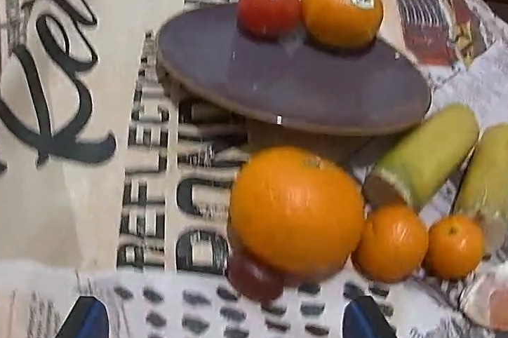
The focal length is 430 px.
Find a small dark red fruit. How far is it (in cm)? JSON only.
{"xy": [259, 283], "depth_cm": 19.3}
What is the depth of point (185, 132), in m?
0.255
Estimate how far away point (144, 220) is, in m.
0.216
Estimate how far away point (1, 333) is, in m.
0.162
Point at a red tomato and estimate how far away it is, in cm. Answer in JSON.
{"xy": [267, 4], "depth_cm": 30.4}
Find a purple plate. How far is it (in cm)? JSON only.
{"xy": [295, 83], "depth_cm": 28.9}
